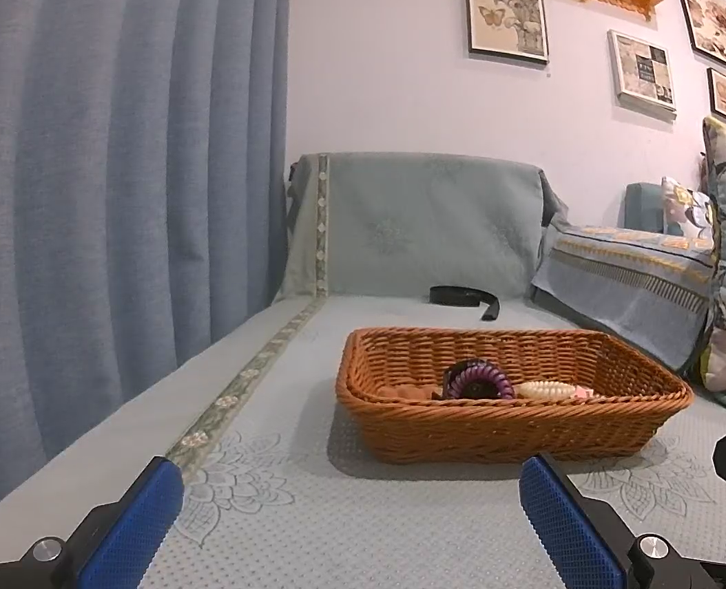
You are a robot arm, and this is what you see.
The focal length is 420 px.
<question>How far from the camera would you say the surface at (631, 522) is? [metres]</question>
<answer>0.206 metres</answer>
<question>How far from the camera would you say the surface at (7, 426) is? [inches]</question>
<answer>12.3 inches</answer>
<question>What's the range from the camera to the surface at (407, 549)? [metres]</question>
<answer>0.206 metres</answer>
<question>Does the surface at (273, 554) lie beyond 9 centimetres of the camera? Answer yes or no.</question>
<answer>yes</answer>
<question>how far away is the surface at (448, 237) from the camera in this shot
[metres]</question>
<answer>1.243 metres</answer>
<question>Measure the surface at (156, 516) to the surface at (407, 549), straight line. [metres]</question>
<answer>0.168 metres</answer>
